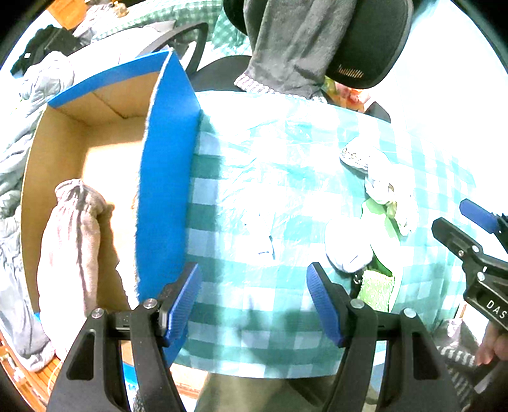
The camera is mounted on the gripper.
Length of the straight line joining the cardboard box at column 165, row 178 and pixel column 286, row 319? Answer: 0.207 m.
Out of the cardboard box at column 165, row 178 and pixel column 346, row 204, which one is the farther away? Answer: Pixel column 346, row 204.
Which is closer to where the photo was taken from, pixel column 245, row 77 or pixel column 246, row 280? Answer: Pixel column 246, row 280.
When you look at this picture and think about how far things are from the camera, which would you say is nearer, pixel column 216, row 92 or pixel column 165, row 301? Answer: Pixel column 165, row 301.
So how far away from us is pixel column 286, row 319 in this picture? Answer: 0.212 m.
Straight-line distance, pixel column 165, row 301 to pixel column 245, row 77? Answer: 0.563 m.
